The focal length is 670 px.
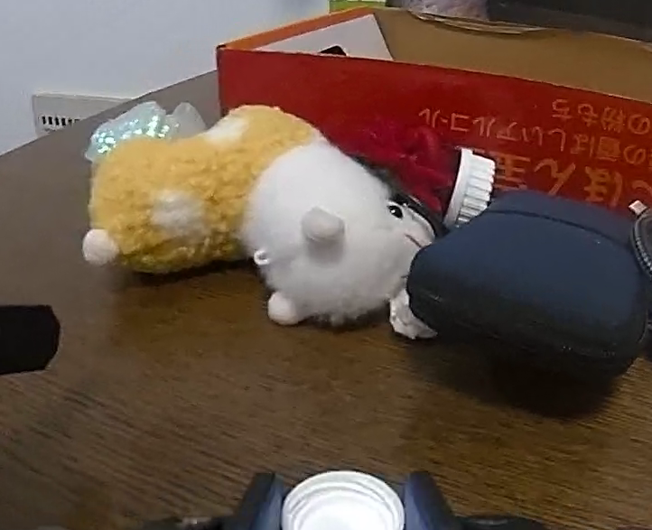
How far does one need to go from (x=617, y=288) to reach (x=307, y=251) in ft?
0.339

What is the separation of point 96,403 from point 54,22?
1.240 metres

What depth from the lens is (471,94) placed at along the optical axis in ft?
1.006

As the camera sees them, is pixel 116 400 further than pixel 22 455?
Yes

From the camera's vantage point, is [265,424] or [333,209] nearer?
[265,424]

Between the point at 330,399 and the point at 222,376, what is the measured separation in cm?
3.8

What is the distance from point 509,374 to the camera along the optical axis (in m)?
0.222

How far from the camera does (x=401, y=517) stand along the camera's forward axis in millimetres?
124

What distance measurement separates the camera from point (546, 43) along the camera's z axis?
1.609ft

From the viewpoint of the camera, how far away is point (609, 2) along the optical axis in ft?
2.094

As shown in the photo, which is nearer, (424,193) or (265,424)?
(265,424)

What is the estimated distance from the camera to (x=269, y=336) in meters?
0.245

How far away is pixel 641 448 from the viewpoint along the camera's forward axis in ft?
0.614

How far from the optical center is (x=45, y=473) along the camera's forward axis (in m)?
0.182

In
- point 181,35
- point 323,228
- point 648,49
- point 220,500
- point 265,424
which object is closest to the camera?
point 220,500

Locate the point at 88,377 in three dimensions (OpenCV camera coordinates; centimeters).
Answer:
(-8.4, 3.8, 22.3)

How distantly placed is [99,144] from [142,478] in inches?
7.39

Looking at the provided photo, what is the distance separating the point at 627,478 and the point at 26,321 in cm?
17.7

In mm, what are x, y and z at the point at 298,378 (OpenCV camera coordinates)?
(-9, 38, 223)

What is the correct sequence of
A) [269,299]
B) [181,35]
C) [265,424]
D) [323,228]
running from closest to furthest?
[265,424]
[323,228]
[269,299]
[181,35]

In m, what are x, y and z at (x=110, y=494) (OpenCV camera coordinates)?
(-0.062, 0.064, 0.176)

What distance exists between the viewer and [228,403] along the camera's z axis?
0.695ft
